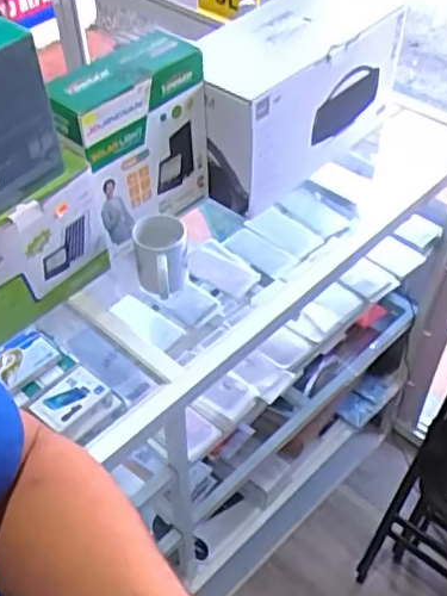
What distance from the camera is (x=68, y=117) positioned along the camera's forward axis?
2.836 ft

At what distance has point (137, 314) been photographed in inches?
51.70

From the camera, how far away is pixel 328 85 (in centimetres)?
109.8

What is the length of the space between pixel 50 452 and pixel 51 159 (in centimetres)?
56.0

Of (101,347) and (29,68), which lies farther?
(101,347)

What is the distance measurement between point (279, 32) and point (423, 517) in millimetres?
1126

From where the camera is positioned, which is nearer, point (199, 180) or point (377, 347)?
point (199, 180)

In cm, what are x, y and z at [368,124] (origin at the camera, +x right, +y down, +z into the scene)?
(28.0, -33.5, 134.8)

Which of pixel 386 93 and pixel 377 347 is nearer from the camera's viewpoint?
pixel 386 93

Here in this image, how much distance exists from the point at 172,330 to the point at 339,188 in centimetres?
57.5

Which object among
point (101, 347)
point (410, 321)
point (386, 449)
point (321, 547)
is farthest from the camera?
point (386, 449)

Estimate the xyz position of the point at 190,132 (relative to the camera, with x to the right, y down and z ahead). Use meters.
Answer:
(-0.051, -0.247, 1.027)

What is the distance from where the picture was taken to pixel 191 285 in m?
1.36

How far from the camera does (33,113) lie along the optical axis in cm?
80.3

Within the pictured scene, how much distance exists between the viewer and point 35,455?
14.55 inches

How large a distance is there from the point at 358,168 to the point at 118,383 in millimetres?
726

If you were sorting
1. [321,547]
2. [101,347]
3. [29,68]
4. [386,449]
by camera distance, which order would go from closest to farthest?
[29,68] < [101,347] < [321,547] < [386,449]

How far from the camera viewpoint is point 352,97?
1133mm

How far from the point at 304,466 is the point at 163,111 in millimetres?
992

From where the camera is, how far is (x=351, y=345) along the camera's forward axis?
1711mm

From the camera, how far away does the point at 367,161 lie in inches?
58.57

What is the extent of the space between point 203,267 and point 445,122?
20.92 inches

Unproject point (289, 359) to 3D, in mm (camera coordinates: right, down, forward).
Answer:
(121, 115, 1260)
